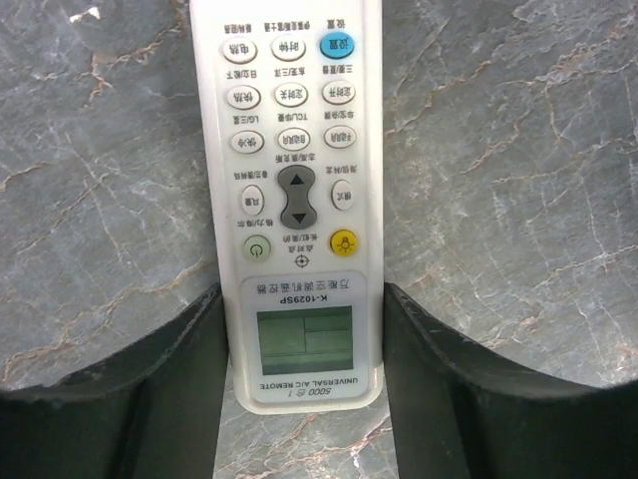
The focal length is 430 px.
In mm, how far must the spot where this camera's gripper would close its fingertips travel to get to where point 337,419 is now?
57

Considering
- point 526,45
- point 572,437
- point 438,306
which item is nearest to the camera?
point 572,437

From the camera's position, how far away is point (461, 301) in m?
0.158

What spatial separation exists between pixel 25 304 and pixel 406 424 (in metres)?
0.134

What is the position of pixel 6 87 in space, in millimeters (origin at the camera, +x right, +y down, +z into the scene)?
(-95, -46, 129)

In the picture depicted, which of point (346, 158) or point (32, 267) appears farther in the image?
point (32, 267)

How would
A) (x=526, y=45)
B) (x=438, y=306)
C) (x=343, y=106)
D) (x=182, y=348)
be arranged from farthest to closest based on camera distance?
(x=438, y=306)
(x=526, y=45)
(x=343, y=106)
(x=182, y=348)

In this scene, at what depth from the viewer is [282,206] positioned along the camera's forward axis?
0.120 metres

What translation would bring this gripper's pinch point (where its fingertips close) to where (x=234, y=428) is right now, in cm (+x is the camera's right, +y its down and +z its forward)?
(-2.9, 5.5, 1.9)

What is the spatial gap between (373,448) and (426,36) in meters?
0.153

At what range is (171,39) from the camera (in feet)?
0.419

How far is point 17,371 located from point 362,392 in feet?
0.415

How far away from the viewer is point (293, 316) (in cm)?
13.1

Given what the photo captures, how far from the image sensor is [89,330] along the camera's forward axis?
0.153 metres

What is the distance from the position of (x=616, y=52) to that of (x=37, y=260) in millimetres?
202

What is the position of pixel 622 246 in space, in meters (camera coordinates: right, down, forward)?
(0.109, 0.003, 0.156)

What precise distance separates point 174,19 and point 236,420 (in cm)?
14.2

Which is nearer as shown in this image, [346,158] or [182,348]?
[182,348]

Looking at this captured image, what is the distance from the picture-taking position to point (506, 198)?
0.148 meters

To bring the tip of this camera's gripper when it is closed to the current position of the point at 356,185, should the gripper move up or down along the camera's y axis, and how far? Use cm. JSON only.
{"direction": "up", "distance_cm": 3.4}

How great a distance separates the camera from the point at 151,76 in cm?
13.0

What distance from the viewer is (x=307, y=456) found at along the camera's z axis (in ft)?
0.570

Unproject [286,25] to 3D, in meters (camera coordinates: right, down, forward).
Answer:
(-0.008, -0.053, 0.107)

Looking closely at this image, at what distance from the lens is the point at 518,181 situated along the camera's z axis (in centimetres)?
14.7

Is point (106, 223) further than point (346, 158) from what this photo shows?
Yes

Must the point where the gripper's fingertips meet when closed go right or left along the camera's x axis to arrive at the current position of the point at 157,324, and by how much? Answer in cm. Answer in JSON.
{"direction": "left", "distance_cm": 5.4}
